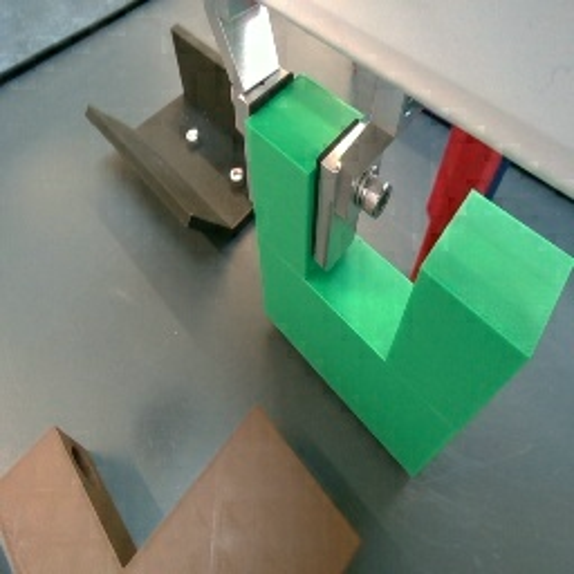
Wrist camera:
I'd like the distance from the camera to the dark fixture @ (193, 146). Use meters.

It's 0.27 meters away.

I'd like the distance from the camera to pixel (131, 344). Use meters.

It's 0.21 meters away.

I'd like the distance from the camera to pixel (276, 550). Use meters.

It's 0.13 meters away.

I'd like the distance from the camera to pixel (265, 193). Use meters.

It's 0.14 meters away.

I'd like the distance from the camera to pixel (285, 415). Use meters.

It's 0.19 meters away.

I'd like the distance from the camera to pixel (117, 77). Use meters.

It's 0.33 meters away.

